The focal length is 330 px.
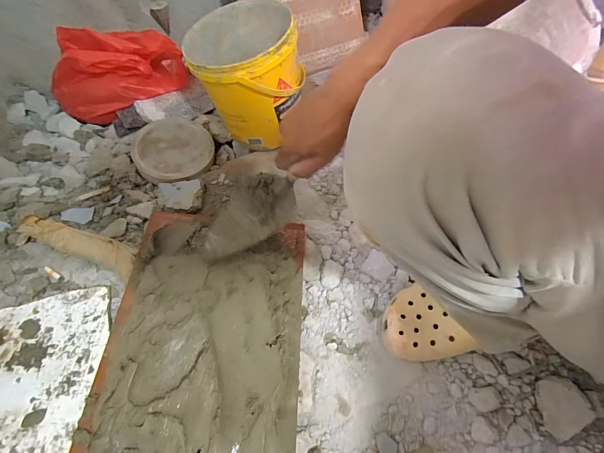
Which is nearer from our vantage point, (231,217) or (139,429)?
(139,429)

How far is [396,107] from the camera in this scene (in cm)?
15.4

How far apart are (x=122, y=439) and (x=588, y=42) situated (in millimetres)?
848

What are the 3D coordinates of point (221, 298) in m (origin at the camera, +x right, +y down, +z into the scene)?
(-0.114, 0.101, 0.470)

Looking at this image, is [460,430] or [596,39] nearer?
[460,430]

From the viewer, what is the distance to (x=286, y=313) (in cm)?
45.4

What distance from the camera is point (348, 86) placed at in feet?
1.137

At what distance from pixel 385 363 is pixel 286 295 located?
176mm

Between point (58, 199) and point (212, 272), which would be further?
point (58, 199)

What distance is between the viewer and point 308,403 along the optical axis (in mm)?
439

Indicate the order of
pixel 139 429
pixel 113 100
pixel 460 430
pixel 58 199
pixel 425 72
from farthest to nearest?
pixel 113 100 → pixel 58 199 → pixel 460 430 → pixel 139 429 → pixel 425 72

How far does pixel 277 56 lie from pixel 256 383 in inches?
18.31

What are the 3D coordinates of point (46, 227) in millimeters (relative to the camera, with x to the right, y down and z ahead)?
(-400, 1, 521)

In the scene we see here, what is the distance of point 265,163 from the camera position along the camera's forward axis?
654 mm

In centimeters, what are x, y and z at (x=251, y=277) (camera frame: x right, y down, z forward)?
(-7.3, 7.4, 48.0)

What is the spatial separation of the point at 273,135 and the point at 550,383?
57.1 cm

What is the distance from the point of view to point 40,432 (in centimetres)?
38.2

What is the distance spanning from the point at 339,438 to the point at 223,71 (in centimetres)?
54.4

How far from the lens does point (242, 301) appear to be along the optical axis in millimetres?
467

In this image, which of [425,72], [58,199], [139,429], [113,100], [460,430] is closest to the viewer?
[425,72]

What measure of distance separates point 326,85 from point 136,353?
390 millimetres

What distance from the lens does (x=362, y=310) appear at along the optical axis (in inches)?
20.16

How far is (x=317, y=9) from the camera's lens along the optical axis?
0.708 meters
